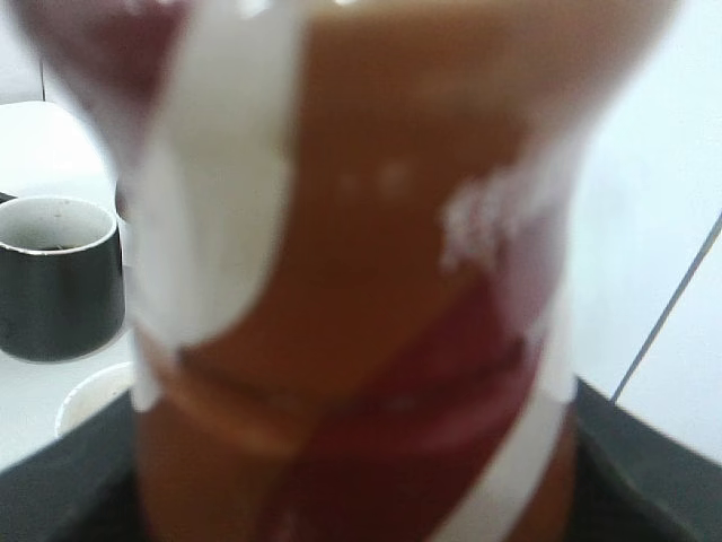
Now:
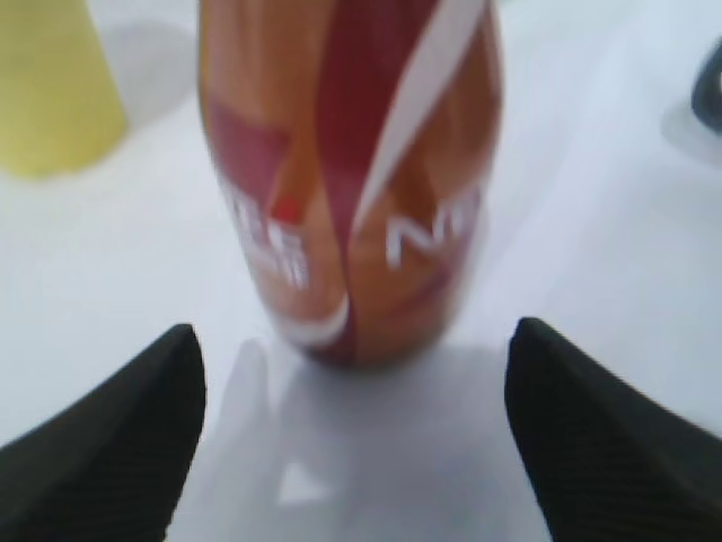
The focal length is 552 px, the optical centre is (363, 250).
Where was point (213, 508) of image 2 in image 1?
out of view
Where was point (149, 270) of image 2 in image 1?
out of view
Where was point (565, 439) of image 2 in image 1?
on the gripper
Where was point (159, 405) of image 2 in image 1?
on the gripper
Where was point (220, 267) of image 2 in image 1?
out of view
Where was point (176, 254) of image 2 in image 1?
out of view
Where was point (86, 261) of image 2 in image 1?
out of view
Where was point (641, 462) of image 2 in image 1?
on the gripper
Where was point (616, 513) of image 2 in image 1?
on the gripper
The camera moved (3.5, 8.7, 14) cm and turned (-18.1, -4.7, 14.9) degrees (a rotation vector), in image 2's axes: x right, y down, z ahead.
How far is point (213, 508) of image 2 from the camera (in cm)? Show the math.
In image 1: out of view, so can't triangulate
Estimated depth ≈ 13.3 cm
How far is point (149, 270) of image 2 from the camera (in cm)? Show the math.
In image 1: out of view, so can't triangulate
Estimated depth ≈ 17.4 cm
